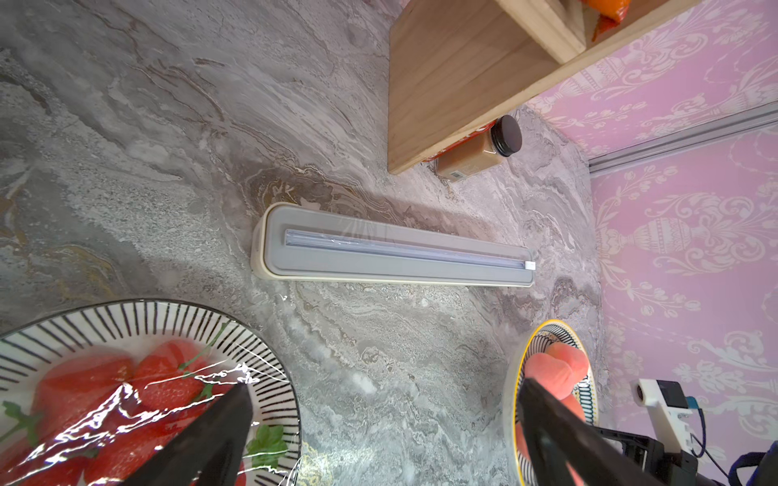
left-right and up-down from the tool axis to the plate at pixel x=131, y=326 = 16.7 centimetres to the left; 4.1 centimetres down.
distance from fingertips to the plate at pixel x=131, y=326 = 18.7 centimetres.
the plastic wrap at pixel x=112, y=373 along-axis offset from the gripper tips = 4.6 centimetres.
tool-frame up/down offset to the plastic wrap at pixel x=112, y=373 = 5.0 centimetres down.
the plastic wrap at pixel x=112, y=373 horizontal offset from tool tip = 16.0 centimetres to the left.
